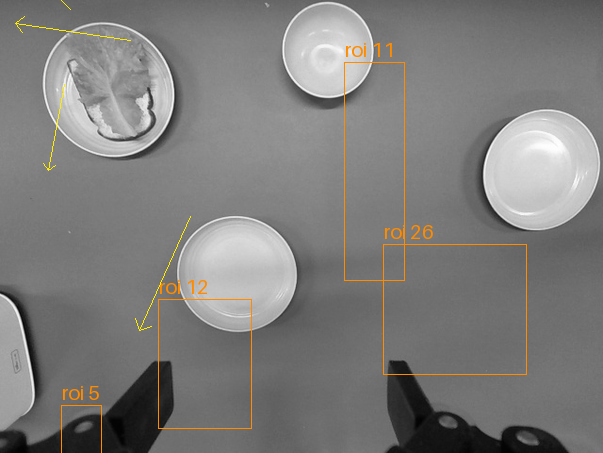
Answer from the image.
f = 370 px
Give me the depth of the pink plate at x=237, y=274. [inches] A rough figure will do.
25 inches.

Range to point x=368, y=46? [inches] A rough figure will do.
21 inches.

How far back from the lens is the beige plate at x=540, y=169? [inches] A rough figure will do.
24 inches.

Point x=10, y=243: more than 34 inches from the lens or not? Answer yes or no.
No.

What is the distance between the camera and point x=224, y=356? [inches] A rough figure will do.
26 inches.

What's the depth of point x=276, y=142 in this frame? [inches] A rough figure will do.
23 inches.

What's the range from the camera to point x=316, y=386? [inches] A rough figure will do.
26 inches.

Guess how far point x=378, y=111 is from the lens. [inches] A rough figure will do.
23 inches.

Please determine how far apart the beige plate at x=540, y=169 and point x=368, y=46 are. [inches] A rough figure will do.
14 inches.

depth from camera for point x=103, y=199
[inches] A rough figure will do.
24 inches.

